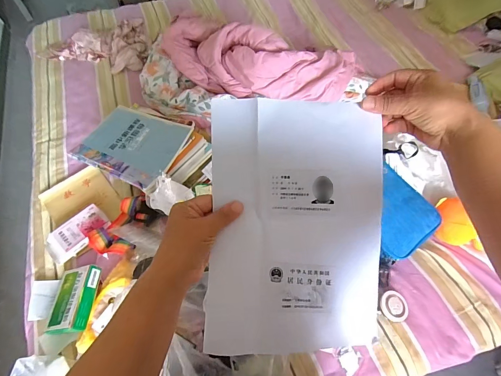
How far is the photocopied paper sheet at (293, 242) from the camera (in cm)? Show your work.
Opposite edges: (290, 100), (290, 354)
True size ≈ 30.0 cm
Size in the image = 354 - 100 = 254 px
Focal length ≈ 300 px
Depth = focal length · true size / size in the image = 300 · 30.0 / 254 = 35.4 cm
